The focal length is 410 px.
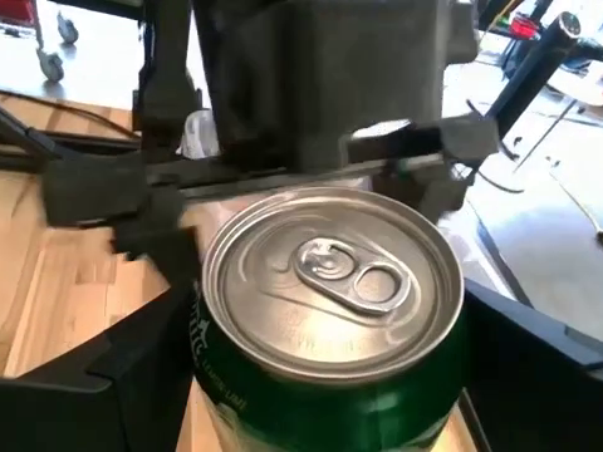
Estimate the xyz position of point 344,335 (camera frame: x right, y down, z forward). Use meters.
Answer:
(0.008, 0.021, 0.077)

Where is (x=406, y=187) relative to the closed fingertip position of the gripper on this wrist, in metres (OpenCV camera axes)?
(0.038, -0.035, 0.065)

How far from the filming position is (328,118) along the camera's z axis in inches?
4.41

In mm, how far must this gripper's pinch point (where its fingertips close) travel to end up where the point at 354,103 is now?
53

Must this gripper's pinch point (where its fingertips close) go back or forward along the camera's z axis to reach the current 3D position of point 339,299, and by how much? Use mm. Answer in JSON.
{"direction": "back", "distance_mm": 28}

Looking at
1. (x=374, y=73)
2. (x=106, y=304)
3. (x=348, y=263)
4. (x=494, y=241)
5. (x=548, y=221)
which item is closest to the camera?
(x=348, y=263)

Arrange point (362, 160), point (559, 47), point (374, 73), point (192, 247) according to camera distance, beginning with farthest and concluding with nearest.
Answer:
1. point (559, 47)
2. point (362, 160)
3. point (192, 247)
4. point (374, 73)

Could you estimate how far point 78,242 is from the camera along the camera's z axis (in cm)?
49.5

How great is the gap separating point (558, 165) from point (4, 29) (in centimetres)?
357.3

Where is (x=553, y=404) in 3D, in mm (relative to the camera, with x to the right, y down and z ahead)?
(41, 29, 68)

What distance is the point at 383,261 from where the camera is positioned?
8.9 centimetres

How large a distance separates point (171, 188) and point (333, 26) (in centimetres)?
7.7

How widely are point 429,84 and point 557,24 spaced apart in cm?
203.5

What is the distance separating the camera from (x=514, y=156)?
298.2cm

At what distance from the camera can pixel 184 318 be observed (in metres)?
0.089

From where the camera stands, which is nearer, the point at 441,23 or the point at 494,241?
the point at 441,23

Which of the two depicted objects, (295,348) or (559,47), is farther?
(559,47)

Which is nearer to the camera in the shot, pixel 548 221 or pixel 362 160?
pixel 362 160

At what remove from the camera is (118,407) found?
2.45 inches

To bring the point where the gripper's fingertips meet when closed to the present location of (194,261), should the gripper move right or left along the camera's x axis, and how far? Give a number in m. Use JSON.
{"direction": "left", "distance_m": 0.045}

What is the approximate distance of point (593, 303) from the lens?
6.857 ft

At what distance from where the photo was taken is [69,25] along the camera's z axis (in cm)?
216.9

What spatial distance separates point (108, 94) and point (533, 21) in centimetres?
242.2

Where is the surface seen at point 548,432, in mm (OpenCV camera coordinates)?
(41, 34, 69)

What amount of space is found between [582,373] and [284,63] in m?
0.095

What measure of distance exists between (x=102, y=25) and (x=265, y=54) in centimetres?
285.9

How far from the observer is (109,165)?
5.06 inches
